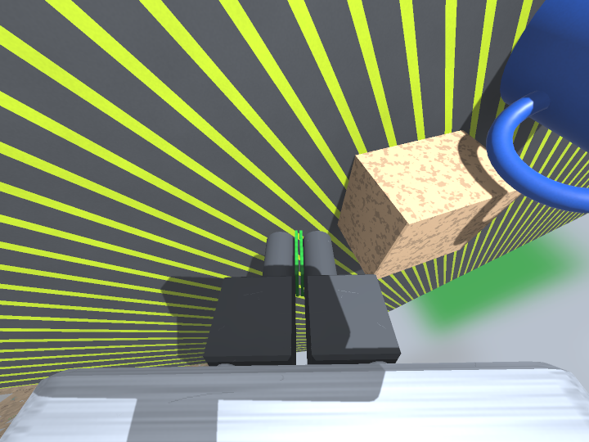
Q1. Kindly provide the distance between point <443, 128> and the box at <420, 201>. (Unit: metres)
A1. around 0.061 metres

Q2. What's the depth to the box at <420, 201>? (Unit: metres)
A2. around 0.115 metres

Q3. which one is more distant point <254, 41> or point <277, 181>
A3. point <277, 181>

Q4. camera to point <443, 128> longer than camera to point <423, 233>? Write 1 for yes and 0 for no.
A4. 1

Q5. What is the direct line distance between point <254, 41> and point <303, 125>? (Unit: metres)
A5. around 0.038 metres

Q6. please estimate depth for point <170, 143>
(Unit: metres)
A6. around 0.095 metres

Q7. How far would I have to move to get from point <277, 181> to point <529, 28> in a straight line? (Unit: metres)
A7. around 0.132 metres

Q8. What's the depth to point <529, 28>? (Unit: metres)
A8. around 0.109 metres

